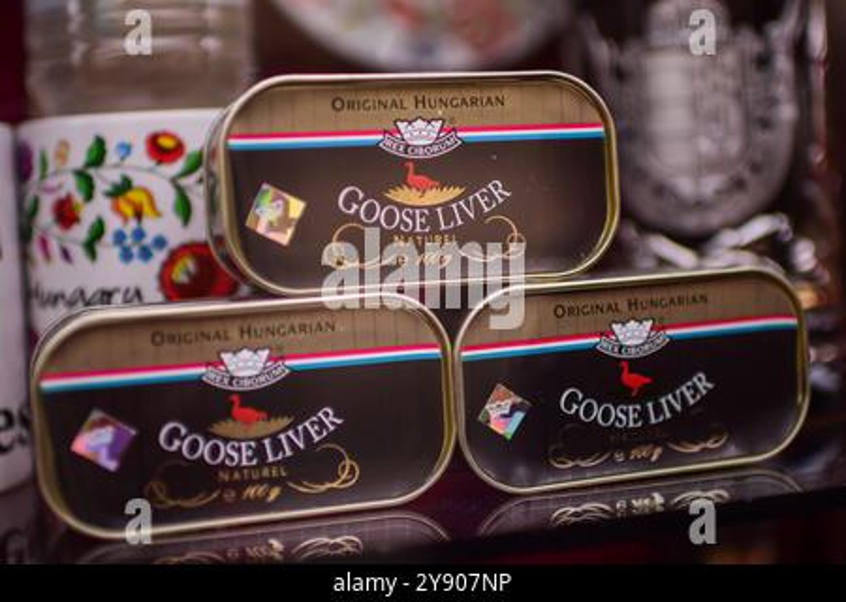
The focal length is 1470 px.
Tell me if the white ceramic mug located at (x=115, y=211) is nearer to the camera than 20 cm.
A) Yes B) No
B)
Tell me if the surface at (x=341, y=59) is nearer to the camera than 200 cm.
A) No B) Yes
B)
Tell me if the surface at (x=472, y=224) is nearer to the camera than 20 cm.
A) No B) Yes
A)
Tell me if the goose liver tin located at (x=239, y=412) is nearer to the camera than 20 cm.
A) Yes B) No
B)
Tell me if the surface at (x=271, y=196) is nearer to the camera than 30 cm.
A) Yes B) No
B)
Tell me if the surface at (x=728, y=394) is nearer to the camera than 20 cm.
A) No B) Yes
A)
